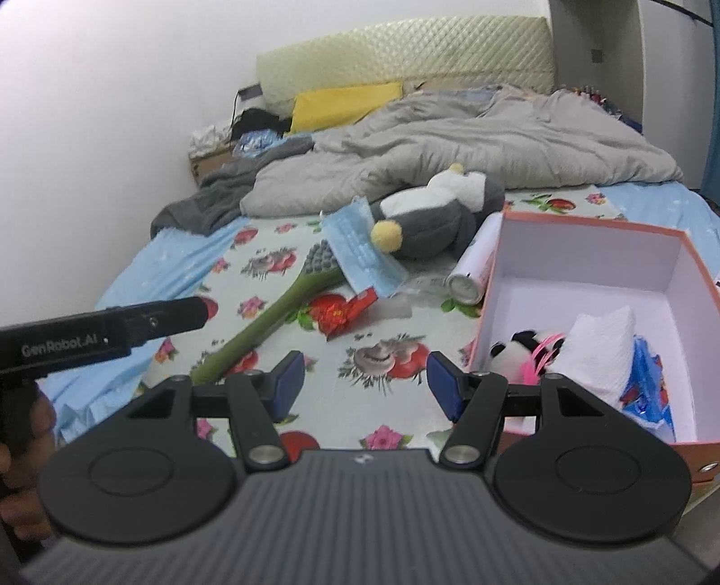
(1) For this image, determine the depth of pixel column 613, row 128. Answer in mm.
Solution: approx. 813 mm
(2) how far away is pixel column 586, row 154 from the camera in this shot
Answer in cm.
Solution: approx. 69.4 cm
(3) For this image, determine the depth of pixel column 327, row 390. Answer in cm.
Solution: approx. 41.2 cm
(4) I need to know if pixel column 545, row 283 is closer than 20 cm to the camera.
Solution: no
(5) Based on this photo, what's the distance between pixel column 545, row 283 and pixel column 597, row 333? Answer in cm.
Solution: approx. 20.4 cm
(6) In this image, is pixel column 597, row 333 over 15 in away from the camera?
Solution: no
